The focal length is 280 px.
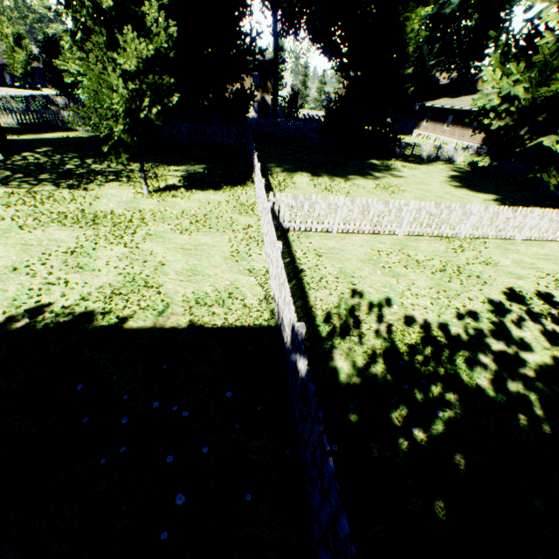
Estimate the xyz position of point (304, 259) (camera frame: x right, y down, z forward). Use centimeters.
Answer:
(72, -57, 809)

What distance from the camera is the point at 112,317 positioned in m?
5.45

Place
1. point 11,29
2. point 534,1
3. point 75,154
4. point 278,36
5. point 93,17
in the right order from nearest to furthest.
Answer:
point 93,17 → point 534,1 → point 75,154 → point 278,36 → point 11,29

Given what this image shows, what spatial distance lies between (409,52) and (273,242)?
2294cm

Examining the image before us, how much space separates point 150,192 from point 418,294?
10591 mm

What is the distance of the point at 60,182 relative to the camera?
12234 millimetres

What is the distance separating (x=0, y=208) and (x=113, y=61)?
19.4ft

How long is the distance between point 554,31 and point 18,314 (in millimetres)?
22450

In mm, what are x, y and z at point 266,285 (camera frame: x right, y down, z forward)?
(-311, 139, 6855)

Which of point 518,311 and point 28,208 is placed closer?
point 518,311

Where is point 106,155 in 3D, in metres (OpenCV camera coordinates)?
(-10.35, -7.47, 16.77)

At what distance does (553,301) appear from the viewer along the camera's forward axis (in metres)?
7.48

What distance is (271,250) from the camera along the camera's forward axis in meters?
6.80

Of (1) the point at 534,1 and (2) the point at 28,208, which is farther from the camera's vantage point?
(1) the point at 534,1

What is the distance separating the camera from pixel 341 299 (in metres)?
6.66

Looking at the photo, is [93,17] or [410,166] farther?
[410,166]

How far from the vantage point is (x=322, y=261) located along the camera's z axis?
8.10 metres

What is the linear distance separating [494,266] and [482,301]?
2696 mm

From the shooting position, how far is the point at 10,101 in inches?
1030

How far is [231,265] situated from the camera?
7.43 m

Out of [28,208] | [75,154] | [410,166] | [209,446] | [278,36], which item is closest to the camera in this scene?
[209,446]

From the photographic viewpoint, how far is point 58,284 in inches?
241

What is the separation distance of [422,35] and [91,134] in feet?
83.6
